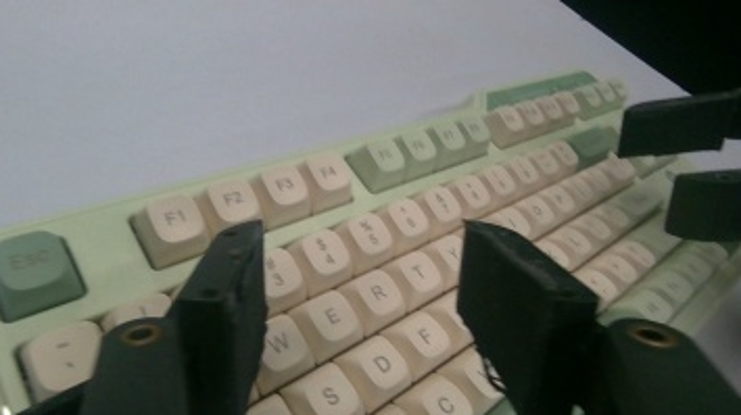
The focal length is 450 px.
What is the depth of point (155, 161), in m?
0.19
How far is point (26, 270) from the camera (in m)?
0.11
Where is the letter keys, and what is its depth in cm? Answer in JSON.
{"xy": [376, 299], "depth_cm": 14.1}
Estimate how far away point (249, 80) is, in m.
0.24
